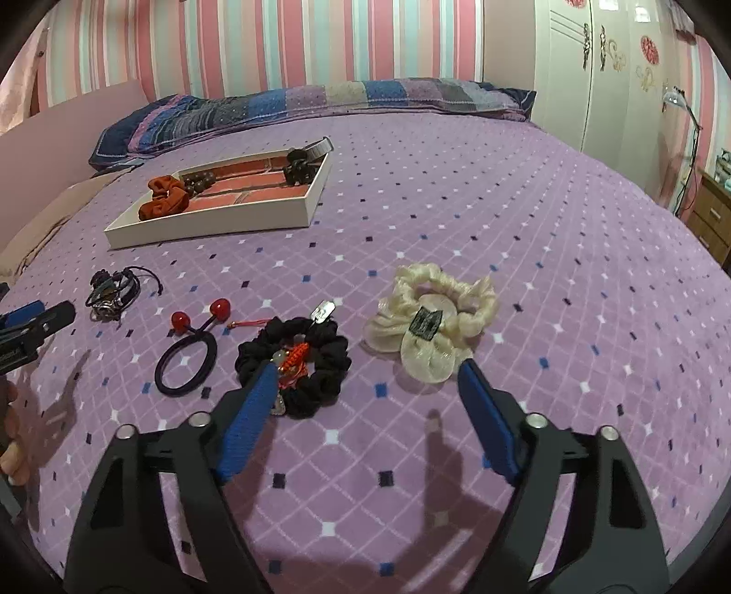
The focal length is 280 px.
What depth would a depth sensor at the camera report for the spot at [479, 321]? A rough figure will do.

About 146 mm.

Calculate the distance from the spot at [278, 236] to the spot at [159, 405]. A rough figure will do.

About 198 mm.

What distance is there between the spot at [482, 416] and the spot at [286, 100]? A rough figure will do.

About 1208 mm.

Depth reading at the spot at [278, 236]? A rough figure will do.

About 278 mm.

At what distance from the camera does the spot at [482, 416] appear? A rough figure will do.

About 82 mm.

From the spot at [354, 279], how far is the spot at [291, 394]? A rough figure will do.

About 109 mm.

